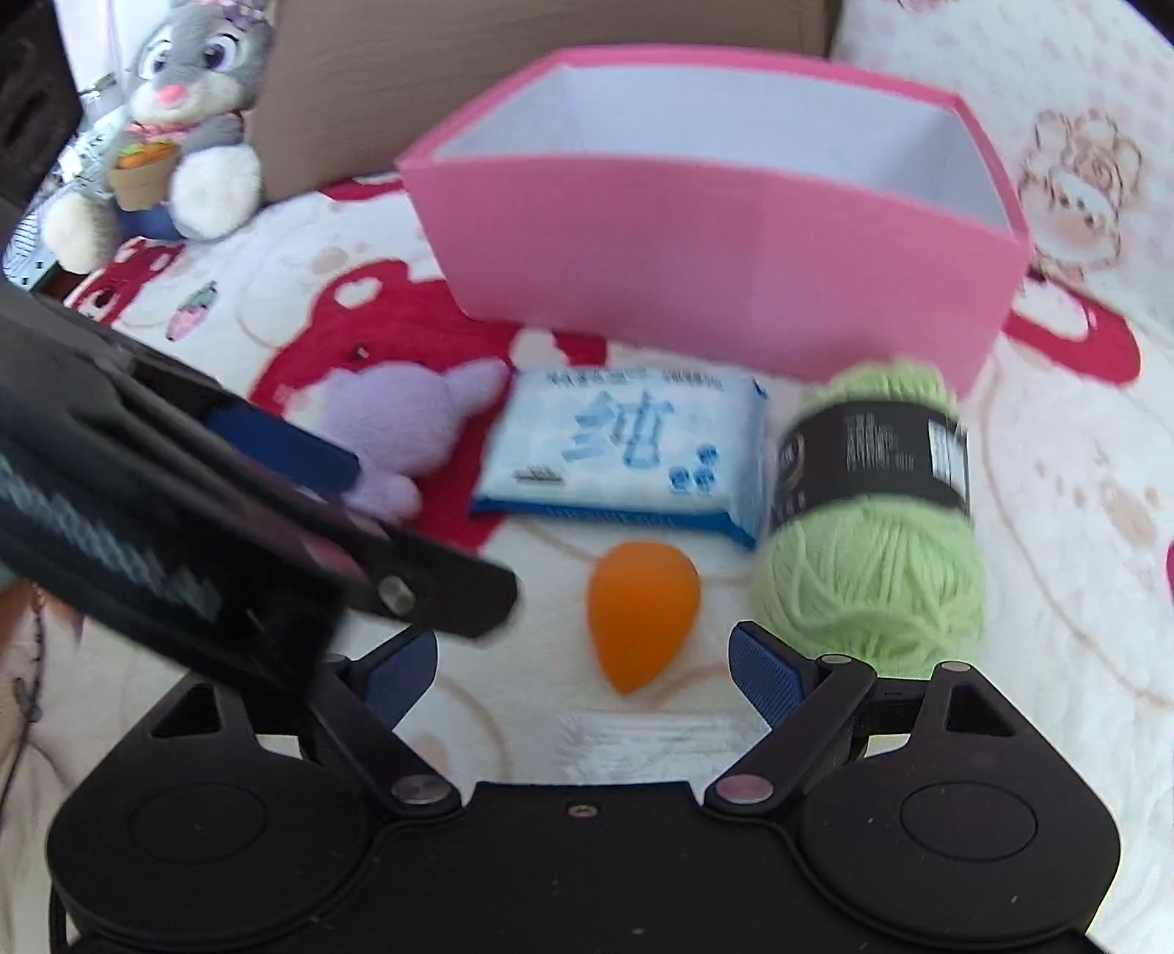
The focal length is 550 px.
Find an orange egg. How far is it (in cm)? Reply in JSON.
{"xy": [646, 588], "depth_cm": 17.7}
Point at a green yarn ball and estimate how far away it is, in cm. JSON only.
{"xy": [882, 581], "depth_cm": 13.0}
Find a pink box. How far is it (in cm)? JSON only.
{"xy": [776, 213], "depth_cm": 17.6}
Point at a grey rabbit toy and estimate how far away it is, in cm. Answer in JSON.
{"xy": [205, 127], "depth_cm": 40.7}
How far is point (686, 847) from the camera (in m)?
0.049
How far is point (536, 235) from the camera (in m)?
0.235
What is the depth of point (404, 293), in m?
0.337
